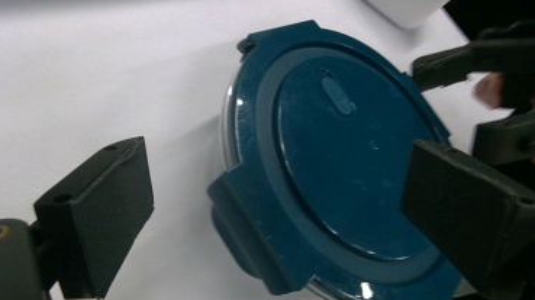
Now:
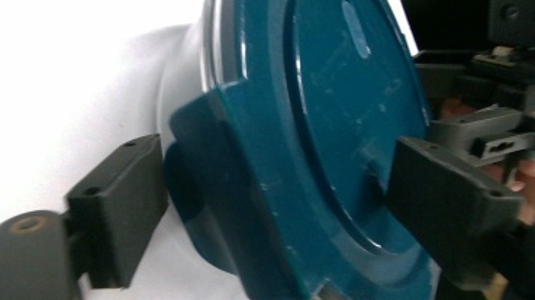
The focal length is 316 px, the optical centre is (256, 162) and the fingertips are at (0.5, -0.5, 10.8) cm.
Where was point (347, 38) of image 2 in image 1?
[328, 105]
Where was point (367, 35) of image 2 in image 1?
[351, 94]
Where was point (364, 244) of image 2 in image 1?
[356, 251]
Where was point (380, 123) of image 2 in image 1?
[374, 159]
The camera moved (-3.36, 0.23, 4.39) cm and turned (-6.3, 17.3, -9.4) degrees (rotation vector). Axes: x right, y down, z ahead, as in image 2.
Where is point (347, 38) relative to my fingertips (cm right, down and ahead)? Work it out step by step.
Same point in image 1: (328, 105)
Lens distortion: small
Corrected for the turn = (328, 105) rotated by (6.3, -17.3, 9.4) degrees = (243, 75)
Parallax in x = 243 - 347 = -104 px
Pixels from centre = 243 - 256 = -13 px
Depth = (focal length × move right - pixels from centre × move ahead) / parallax = (316 × (-3.36) - (-13) × 4.39) / (-104) = (-1061.76 - (-57.07)) / (-104) = -1004.69 / (-104) = 9.7 cm
Right of the camera = (x - centre x) × depth / focal length = (347 - 256) × 9.7 / 316 = 2.8 cm
Down from the camera = (y - centre y) × depth / focal length = (38 - 162) × 9.7 / 316 = -3.8 cm
From the fingertips = (right, down, depth) - fingertips = (2.8, -3.8, 9.7) - (0.5, -0.5, 10.8) = (2.3, -3.3, -1.1) cm
Between the fingers? no
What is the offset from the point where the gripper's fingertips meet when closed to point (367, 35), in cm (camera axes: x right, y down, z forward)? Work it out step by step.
Same point in image 1: (351, 94)
Lens distortion: small
Corrected for the turn = (351, 94) rotated by (6.3, -17.3, 9.4) degrees = (267, 69)
Parallax in x = 267 - 367 = -100 px
Pixels from centre = 267 - 256 = 11 px
Depth = (focal length × move right - pixels from centre × move ahead) / parallax = (316 × (-3.36) - 11 × 4.39) / (-100) = (-1061.76 - 48.29) / (-100) = -1110.05 / (-100) = 11.1 cm
Right of the camera = (x - centre x) × depth / focal length = (367 - 256) × 11.1 / 316 = 3.9 cm
Down from the camera = (y - centre y) × depth / focal length = (35 - 162) × 11.1 / 316 = -4.5 cm
From the fingertips = (right, down, depth) - fingertips = (3.9, -4.5, 11.1) - (0.5, -0.5, 10.8) = (3.4, -4.0, 0.3) cm
Between the fingers? no
